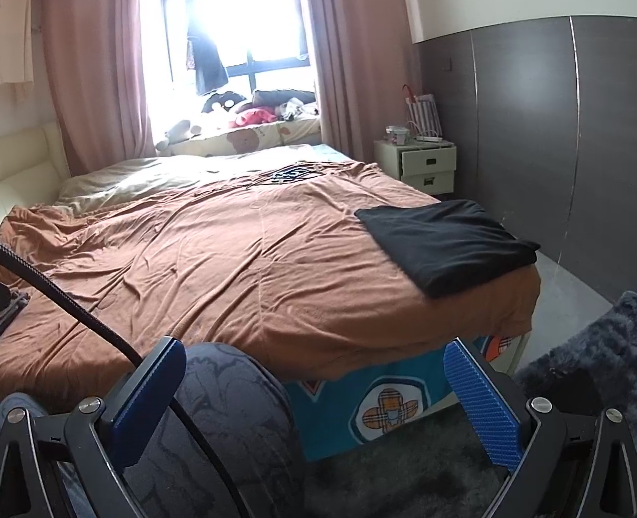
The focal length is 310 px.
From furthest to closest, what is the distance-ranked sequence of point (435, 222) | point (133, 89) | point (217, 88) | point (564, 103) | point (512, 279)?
point (217, 88)
point (133, 89)
point (564, 103)
point (435, 222)
point (512, 279)

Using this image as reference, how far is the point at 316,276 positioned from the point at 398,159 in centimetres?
165.9

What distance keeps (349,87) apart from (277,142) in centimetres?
65.0

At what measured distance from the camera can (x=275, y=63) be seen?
2.281 metres

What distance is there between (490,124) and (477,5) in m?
0.773

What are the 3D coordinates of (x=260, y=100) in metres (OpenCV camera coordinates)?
(-0.448, -1.216, 2.258)

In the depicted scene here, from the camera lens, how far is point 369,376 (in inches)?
18.72

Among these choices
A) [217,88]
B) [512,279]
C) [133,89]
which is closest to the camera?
[512,279]

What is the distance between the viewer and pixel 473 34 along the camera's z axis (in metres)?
1.426

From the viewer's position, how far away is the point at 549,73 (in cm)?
105.8

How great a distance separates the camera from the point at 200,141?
2040 millimetres

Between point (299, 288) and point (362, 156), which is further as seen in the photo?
point (362, 156)

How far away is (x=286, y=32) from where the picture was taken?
86.09 inches

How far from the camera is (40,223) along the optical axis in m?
0.942

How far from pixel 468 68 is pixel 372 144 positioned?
91.6cm

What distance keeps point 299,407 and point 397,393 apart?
16.4 centimetres

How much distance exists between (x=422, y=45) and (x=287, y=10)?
3.720 feet

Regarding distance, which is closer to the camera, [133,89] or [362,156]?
[133,89]

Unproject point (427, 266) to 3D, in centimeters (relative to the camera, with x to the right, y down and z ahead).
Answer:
(17.6, 1.3, 50.5)

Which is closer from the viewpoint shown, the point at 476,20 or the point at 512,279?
the point at 512,279

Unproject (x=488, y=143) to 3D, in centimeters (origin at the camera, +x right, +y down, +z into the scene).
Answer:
(101.6, -68.6, 165.4)

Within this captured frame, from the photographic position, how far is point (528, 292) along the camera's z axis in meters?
0.526

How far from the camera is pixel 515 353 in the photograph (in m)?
0.604
